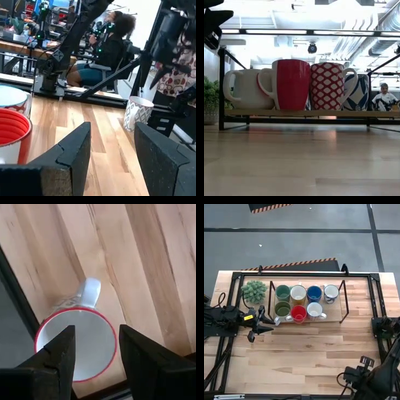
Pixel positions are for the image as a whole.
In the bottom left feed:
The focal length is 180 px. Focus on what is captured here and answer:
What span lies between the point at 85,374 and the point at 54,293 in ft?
0.43

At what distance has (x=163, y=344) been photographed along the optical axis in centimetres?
32.1

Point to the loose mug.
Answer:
[78, 342]

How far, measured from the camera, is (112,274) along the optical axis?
27.4 centimetres

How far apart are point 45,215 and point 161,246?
17.5 centimetres

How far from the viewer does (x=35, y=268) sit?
0.827 feet

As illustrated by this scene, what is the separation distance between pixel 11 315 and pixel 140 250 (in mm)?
770

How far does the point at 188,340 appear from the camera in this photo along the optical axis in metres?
0.33

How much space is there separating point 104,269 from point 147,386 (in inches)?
8.45

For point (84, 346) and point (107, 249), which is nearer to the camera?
point (84, 346)

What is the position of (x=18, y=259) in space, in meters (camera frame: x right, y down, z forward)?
(-0.114, -0.062, 0.245)

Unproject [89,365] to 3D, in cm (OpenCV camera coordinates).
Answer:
(-1.0, 6.8, 18.7)

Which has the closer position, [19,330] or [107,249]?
[107,249]

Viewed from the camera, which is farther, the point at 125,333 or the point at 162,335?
the point at 162,335

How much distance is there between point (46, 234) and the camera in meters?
0.24

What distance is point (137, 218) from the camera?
25.9 centimetres

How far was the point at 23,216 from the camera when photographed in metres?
0.23

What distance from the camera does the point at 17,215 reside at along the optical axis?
230mm
